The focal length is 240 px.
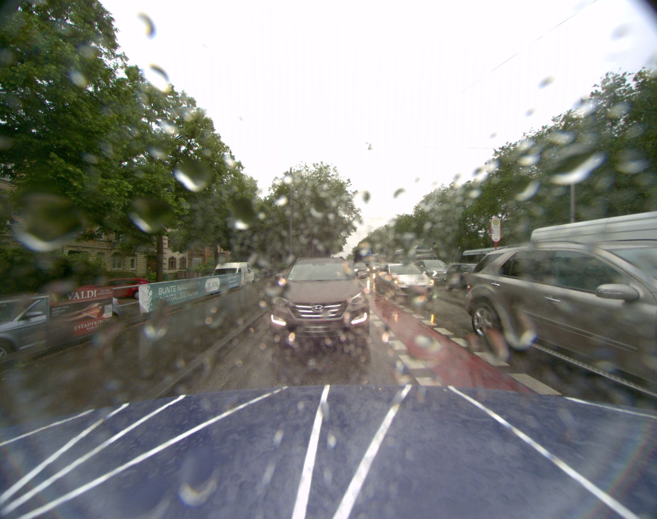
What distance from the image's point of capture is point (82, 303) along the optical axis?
4464 mm

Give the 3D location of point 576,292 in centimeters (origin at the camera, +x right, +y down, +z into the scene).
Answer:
(311, 42, 303)

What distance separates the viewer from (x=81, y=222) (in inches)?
369

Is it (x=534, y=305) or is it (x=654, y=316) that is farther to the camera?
(x=534, y=305)

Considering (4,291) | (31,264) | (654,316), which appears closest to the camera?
(654,316)

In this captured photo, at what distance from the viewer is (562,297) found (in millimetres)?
2949

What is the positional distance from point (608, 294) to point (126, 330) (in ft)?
26.4

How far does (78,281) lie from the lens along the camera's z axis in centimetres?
1866

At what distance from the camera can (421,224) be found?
200ft

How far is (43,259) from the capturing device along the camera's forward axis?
54.4 feet

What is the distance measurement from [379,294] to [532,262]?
350 inches

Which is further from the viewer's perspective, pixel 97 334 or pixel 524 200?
pixel 524 200

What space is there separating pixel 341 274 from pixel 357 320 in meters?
2.10

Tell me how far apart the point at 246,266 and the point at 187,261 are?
33.8 metres

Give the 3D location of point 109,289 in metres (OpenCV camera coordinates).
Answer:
(-14.44, 2.00, 15.82)

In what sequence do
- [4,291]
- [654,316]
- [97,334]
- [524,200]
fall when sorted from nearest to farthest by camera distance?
[654,316] < [97,334] < [4,291] < [524,200]

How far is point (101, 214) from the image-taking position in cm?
824

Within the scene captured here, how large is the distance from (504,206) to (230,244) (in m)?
47.2

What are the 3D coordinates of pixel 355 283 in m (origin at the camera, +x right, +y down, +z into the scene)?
(0.58, 0.52, 5.12)

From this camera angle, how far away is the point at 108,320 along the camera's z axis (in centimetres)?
506

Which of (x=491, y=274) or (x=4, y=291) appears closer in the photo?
(x=491, y=274)

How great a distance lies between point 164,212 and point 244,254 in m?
29.6

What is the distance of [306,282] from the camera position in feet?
20.8
